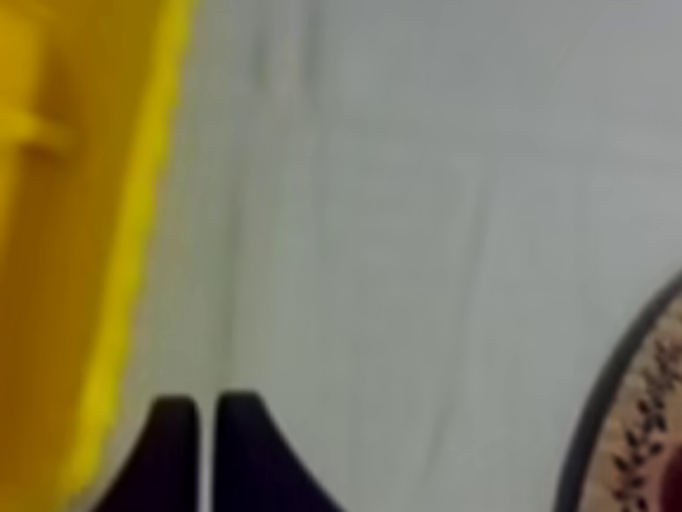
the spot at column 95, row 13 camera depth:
0.294 meters.
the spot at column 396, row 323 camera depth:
0.358 meters.
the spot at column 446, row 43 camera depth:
0.389 meters.
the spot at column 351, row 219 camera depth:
0.362 meters.
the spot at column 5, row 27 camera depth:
0.328 meters.
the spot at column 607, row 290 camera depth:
0.382 meters.
